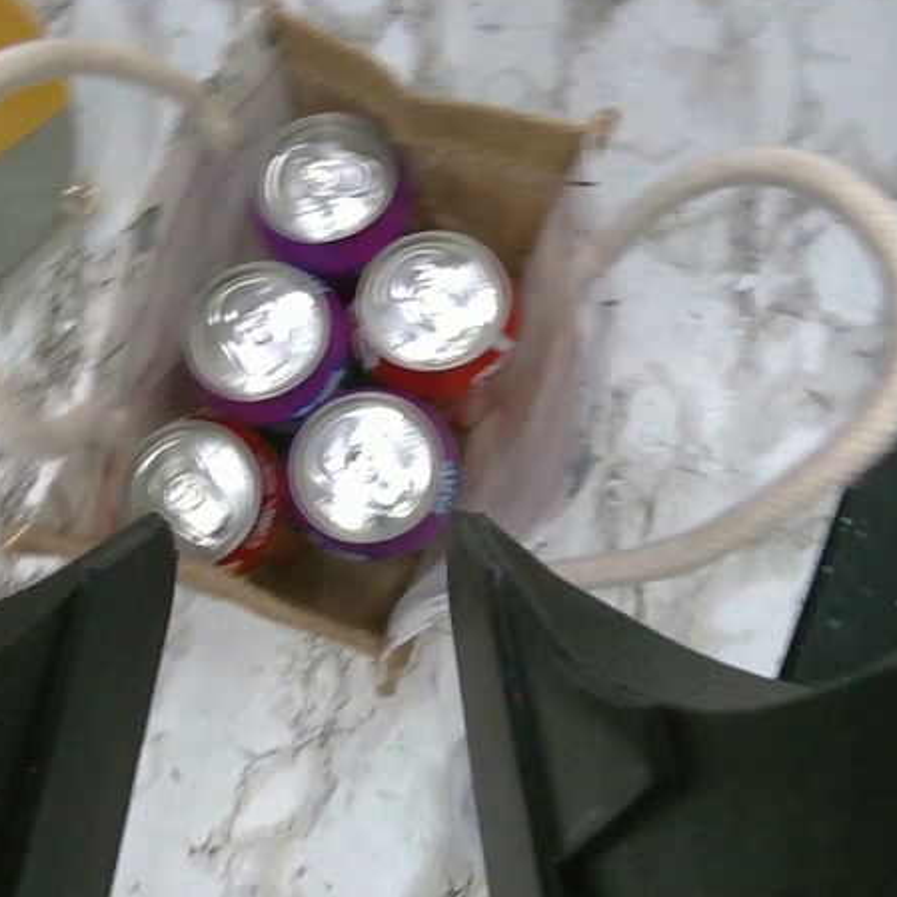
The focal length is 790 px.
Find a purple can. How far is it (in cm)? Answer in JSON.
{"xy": [372, 466], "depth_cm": 28.3}
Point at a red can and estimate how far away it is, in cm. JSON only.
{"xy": [434, 306], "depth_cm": 28.8}
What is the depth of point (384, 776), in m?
0.371
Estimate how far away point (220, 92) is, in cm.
27.8
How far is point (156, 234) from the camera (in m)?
0.280
